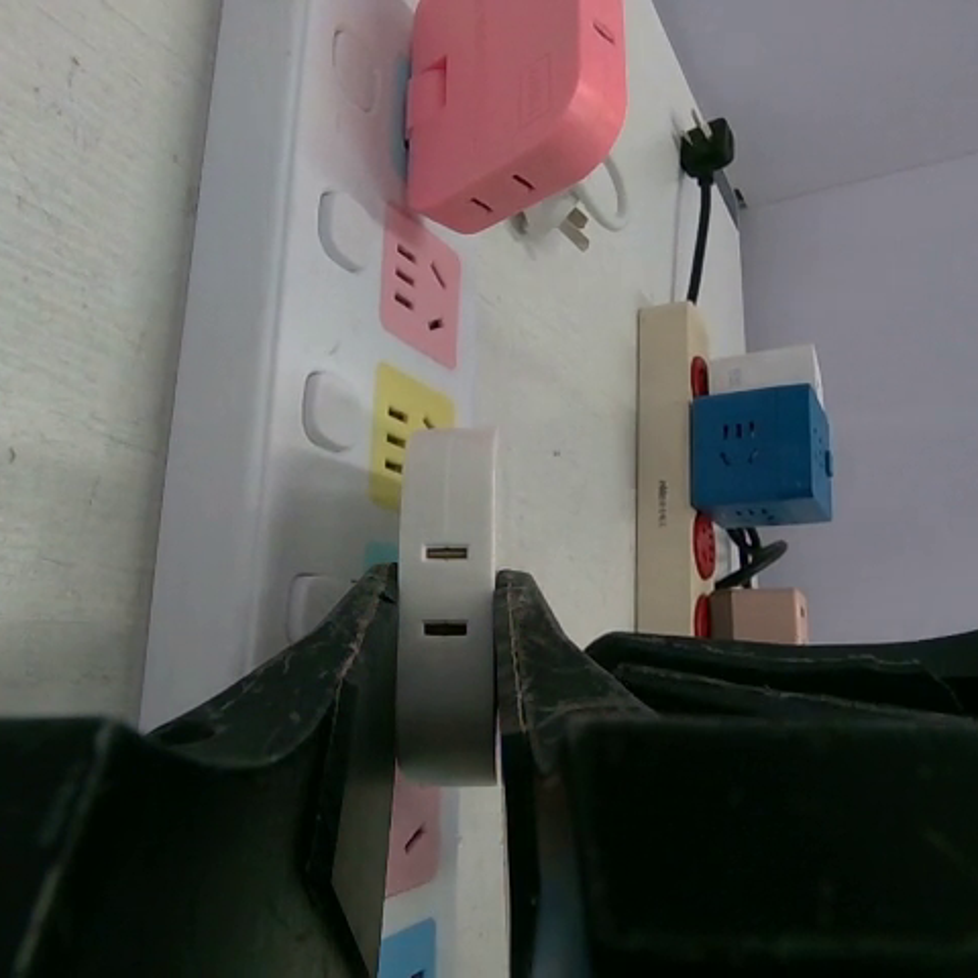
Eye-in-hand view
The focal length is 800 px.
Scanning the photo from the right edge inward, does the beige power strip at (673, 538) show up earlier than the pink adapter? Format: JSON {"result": "yes"}
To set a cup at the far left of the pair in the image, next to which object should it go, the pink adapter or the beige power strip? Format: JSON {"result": "the pink adapter"}
